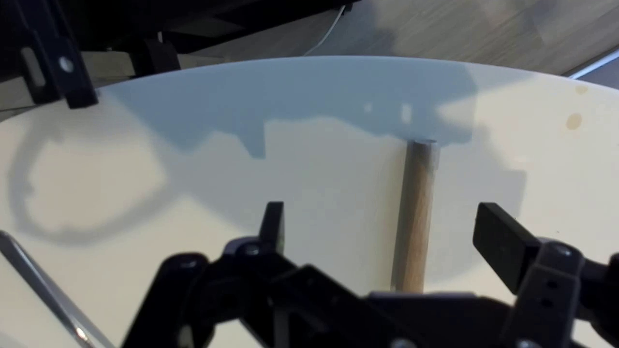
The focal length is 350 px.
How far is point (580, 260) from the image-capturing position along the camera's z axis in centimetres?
10.9

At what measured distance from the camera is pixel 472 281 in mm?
223

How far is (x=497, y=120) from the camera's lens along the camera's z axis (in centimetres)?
19.2

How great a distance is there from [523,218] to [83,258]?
11.04 inches

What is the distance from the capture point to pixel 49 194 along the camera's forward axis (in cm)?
22.7

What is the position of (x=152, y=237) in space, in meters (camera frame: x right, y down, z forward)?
(-0.104, 0.041, 0.230)

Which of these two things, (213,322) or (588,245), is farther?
(588,245)

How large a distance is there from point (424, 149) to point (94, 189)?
202mm

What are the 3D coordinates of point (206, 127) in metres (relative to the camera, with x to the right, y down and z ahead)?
(-0.061, -0.027, 0.205)

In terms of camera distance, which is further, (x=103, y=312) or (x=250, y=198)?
(x=103, y=312)

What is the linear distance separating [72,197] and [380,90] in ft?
0.661

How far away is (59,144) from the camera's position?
0.215m

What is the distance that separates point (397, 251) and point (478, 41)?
861 millimetres

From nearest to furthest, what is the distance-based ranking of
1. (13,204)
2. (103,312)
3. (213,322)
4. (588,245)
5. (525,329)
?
(525,329), (213,322), (588,245), (13,204), (103,312)

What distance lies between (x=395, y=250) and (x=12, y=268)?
26.1 centimetres

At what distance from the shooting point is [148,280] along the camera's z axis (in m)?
0.240

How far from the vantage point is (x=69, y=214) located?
0.230 m

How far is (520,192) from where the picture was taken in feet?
0.666

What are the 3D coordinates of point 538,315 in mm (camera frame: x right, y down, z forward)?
(50, 31, 78)

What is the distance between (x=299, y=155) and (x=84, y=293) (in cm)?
18.3

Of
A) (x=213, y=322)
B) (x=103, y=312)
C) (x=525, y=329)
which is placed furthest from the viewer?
(x=103, y=312)

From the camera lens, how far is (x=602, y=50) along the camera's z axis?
889 millimetres
